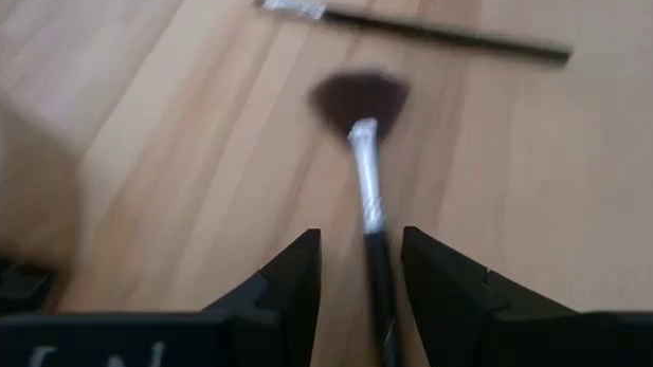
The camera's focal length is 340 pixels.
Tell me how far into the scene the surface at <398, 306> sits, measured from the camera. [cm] 9.1
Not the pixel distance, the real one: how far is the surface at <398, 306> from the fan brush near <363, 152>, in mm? 46
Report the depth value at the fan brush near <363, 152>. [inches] 4.2
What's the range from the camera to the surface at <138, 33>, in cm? 15.3
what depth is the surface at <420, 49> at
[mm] 126
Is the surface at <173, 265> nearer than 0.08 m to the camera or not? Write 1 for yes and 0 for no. 0
